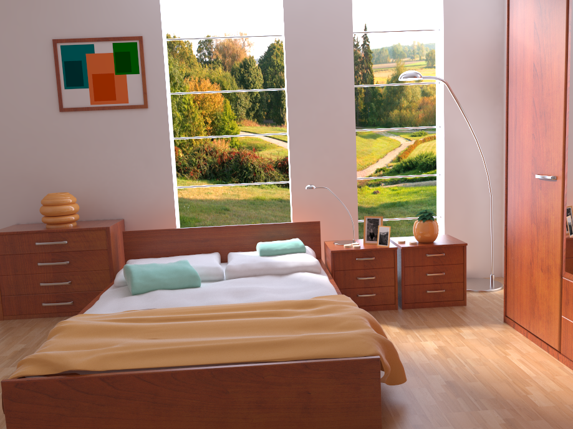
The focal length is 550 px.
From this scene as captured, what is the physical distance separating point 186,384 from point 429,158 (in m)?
4.63

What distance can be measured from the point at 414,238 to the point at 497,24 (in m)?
1.76

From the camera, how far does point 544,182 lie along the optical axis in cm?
280

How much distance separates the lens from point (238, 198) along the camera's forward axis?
6.32 m

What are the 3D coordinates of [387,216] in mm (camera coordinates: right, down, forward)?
(1145, 22, 6267)

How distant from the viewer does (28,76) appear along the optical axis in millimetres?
4046

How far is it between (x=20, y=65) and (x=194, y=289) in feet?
7.33

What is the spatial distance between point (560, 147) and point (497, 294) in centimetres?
159

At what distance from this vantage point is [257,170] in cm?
630

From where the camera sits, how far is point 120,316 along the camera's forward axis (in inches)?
105

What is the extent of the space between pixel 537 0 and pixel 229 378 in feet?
7.72

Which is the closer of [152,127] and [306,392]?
[306,392]

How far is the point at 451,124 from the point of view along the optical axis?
4.25 m

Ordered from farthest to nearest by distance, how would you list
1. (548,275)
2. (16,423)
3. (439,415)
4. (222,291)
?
(222,291) → (548,275) → (439,415) → (16,423)

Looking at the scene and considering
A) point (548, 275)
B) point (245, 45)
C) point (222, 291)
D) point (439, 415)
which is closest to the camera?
point (439, 415)

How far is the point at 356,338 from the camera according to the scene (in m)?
2.24

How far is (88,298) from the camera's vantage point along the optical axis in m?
3.86

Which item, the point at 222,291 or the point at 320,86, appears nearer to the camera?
the point at 222,291

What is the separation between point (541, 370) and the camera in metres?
2.63

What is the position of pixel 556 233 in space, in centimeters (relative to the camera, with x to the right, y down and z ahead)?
(132, 9, 271)

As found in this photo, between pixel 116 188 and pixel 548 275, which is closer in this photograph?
pixel 548 275

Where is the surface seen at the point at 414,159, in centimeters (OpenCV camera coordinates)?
(142, -61, 612)

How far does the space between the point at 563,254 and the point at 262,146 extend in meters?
4.08
